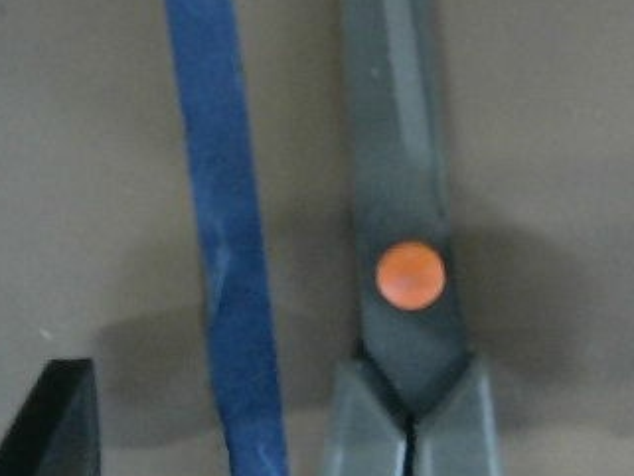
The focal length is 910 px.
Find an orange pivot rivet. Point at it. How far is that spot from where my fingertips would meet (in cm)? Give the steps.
Where the fingertips would meet: at (368, 448), depth ≈ 16.0 cm
Orange pivot rivet: at (407, 271), depth ≈ 13.6 cm
Forward = object depth - fingertip depth = 13.6 - 16.0 = -2.4 cm
Right of the fingertips ≈ 0.4 cm
Down from the fingertips ≈ -3.5 cm
Total distance = √(forward² + right² + down²) = √((-2.4)² + 0.4² + (-3.5)²) = 4.3 cm
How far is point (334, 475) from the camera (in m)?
0.142
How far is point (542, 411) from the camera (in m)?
0.148
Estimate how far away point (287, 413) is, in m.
0.146
